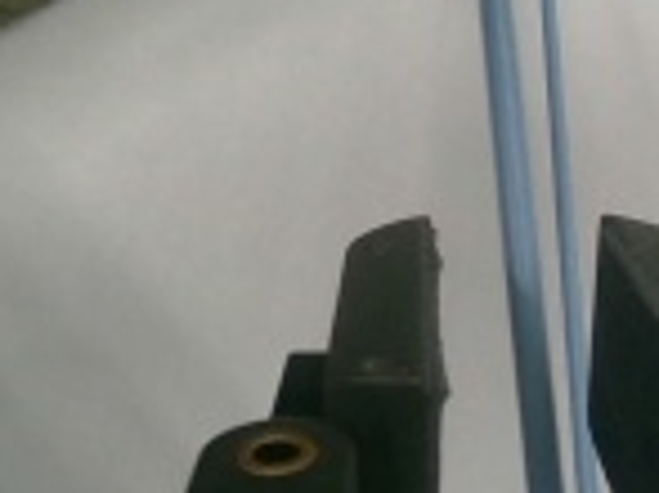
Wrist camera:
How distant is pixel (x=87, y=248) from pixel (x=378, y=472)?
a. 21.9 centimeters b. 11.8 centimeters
a
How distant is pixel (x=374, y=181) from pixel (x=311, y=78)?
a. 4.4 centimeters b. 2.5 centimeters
a
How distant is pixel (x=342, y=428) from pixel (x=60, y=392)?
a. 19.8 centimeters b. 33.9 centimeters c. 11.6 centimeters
a
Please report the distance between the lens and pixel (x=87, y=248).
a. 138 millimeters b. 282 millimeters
b
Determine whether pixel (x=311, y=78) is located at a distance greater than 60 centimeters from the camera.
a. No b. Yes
a
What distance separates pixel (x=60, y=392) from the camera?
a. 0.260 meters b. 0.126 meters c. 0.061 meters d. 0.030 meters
a
